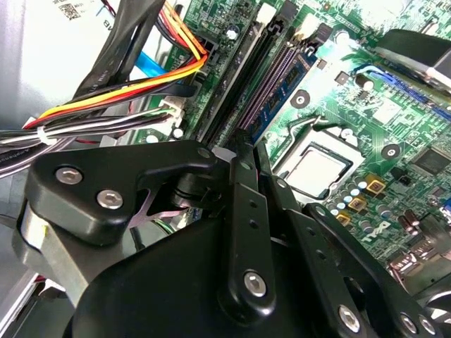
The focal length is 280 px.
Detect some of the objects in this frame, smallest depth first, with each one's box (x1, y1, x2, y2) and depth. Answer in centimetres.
- black plastic part: [303, 204, 431, 338]; 8.4 cm
- black plastic part: [25, 141, 216, 245]; 8.8 cm
- black plastic part: [377, 30, 451, 79]; 9.7 cm
- blue cable: [135, 51, 166, 77]; 12.6 cm
- black plastic part: [308, 23, 333, 49]; 13.1 cm
- blue RAM stick: [247, 53, 317, 144]; 15.0 cm
- black plastic part: [290, 89, 310, 109]; 16.9 cm
- black plastic RAM slot: [197, 1, 297, 145]; 17.2 cm
- green computer motherboard: [183, 0, 451, 264]; 18.5 cm
- black plastic part: [381, 144, 402, 161]; 18.6 cm

